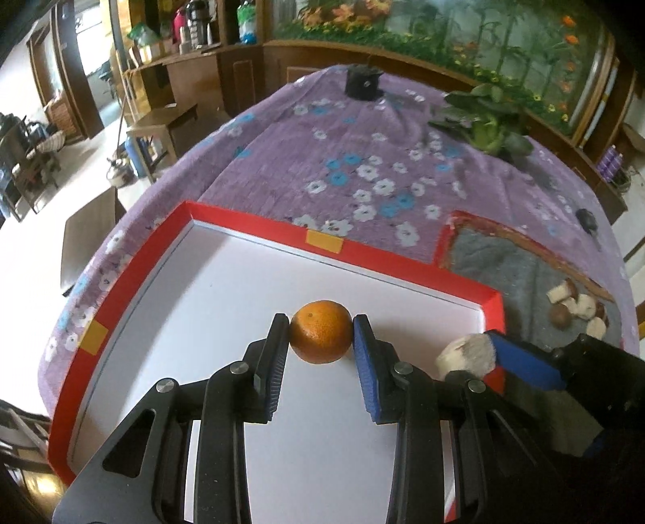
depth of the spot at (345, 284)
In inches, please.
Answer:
6.7 inches
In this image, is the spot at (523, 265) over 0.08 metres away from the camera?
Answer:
Yes
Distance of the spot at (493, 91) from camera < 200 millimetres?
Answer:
No
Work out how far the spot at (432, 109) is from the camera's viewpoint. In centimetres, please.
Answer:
38.1 centimetres
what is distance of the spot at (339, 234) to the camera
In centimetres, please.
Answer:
20.6 centimetres
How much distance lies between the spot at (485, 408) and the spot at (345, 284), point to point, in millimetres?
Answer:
126 millimetres
